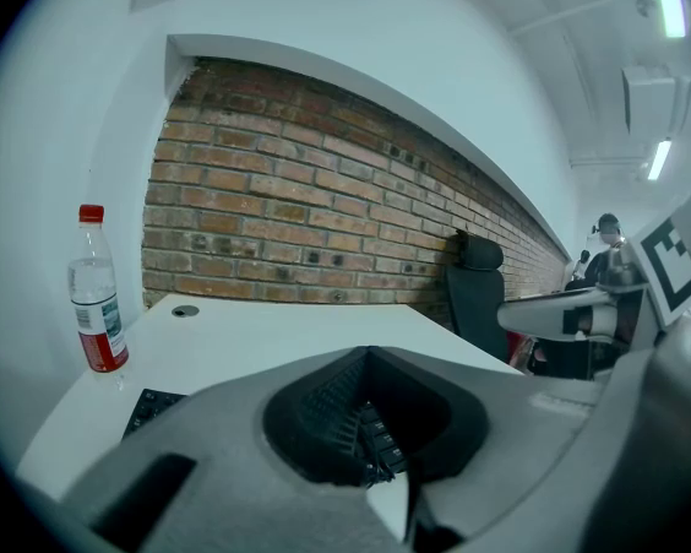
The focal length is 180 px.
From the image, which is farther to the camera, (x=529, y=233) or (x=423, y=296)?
(x=529, y=233)

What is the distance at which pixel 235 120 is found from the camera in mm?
372

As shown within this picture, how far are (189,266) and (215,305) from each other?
0.435 feet

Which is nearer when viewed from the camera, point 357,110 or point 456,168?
point 357,110

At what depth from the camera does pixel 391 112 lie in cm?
50.3

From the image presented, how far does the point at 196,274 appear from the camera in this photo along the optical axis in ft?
1.46

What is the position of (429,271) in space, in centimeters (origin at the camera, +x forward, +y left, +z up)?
(73.6, -35.4, 1.7)

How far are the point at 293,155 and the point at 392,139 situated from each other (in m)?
0.35

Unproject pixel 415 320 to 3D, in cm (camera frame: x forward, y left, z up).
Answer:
(57.7, -22.9, -14.8)

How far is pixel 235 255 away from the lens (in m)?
0.47

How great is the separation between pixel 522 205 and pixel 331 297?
1379mm

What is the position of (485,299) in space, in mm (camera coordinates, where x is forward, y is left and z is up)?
(664, -592, -111)

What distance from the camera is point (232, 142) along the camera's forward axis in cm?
38.9

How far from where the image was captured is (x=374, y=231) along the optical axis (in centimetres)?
60.0

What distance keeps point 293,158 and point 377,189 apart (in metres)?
0.28

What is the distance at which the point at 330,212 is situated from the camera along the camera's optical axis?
1.755 ft

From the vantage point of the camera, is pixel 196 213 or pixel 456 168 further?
pixel 456 168

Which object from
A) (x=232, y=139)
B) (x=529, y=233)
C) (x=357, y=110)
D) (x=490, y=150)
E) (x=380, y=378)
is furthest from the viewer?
(x=529, y=233)

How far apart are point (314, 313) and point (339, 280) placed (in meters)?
0.14

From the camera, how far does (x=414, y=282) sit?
71.9cm

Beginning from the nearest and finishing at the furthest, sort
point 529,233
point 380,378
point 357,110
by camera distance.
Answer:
point 380,378, point 357,110, point 529,233

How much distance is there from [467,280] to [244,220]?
0.79 metres

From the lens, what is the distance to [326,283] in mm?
587
